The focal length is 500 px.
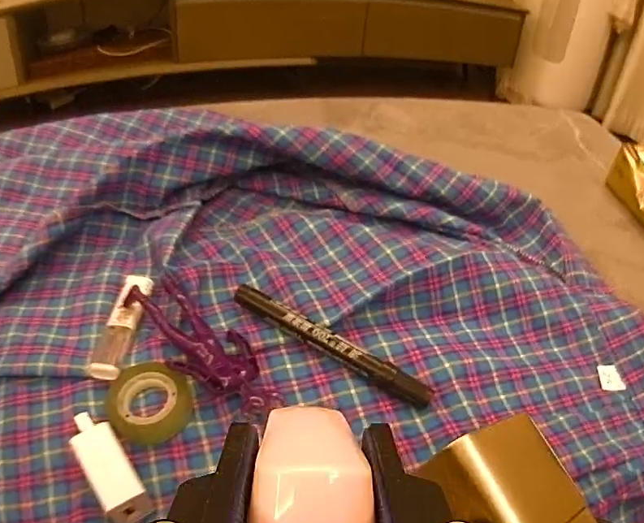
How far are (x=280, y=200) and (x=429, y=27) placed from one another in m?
1.355

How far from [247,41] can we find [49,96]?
720 mm

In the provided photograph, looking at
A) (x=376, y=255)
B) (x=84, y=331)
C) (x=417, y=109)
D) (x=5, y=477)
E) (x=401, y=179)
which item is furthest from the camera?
(x=417, y=109)

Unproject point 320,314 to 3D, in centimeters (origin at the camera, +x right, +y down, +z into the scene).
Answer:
(-0.1, 3.3, 30.8)

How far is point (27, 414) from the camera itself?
0.794ft

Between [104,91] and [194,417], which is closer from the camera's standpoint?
[194,417]

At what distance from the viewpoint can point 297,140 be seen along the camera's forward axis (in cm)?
36.3

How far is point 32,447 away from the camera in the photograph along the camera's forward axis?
228 mm

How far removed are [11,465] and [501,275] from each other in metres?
0.327

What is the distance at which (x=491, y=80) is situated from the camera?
1818 millimetres

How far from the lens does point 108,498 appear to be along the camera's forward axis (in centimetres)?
18.9

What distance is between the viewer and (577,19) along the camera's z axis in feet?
4.805

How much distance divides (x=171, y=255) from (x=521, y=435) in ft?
0.819

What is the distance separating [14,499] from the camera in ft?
0.667

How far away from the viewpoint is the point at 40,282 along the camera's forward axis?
0.319m

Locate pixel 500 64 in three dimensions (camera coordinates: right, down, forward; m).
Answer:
(0.640, -0.718, 1.634)

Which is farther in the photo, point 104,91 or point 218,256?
point 104,91

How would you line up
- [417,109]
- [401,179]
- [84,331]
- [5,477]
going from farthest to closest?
[417,109], [401,179], [84,331], [5,477]

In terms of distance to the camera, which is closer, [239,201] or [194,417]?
[194,417]

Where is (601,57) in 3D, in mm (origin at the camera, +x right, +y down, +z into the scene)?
(1065, -804, 1598)

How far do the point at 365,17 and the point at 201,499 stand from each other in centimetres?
156.1

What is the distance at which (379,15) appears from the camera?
142.2 centimetres

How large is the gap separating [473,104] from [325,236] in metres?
0.377
